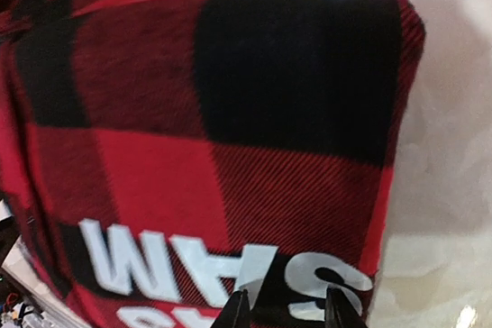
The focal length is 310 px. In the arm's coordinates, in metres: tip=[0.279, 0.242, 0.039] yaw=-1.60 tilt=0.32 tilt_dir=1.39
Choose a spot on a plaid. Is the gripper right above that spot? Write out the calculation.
Plaid: pixel (229, 119)
Going straight down, the gripper lands at: (287, 303)
Error right in the picture ≈ -0.014 m
Error up in the picture ≈ 0.063 m
Picture right, in the arm's axes = (cos(yaw), sin(yaw)) = (cos(-1.60), sin(-1.60)) = (-0.029, -1.000)
Picture up, in the arm's axes = (-sin(yaw), cos(yaw)) = (1.000, -0.029)
Move = error right * picture right + error up * picture up = -0.014 * (-0.029, -1.000) + 0.063 * (1.000, -0.029) = (0.063, 0.012) m
Target = tip + move = (0.279, 0.242) + (0.063, 0.012) = (0.342, 0.254) m
Length of the move = sqrt(0.063^2 + 0.012^2) = 0.064 m
Lined up (within 0.02 m)? 0.064 >= 0.02, so no
